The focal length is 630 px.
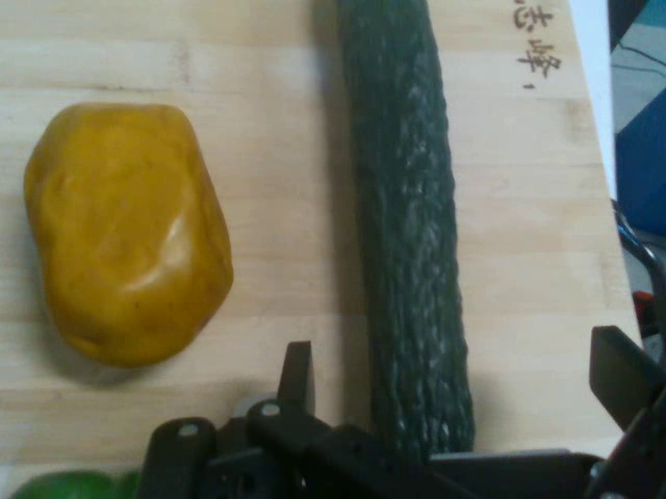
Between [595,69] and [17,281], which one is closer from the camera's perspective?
[17,281]

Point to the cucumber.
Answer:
(408, 230)

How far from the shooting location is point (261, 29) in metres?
0.280

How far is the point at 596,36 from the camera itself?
0.319 metres

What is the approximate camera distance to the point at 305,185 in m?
0.256

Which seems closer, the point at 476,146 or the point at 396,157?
the point at 396,157

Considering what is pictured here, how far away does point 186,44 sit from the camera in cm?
27.4

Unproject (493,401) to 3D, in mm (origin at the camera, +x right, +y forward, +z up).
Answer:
(59, 235, -57)

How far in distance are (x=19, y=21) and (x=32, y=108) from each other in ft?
0.144

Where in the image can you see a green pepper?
[66, 484]

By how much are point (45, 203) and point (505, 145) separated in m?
0.186

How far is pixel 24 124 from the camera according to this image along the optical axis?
0.253 m

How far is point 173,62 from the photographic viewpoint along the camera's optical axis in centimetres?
27.0

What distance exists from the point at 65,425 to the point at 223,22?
0.583 feet

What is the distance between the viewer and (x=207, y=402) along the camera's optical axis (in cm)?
22.1

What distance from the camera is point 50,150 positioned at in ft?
0.650

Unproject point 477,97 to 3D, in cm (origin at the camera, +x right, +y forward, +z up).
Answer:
(6.4, 28.4, 6.8)

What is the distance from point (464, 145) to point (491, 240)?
4.5 cm
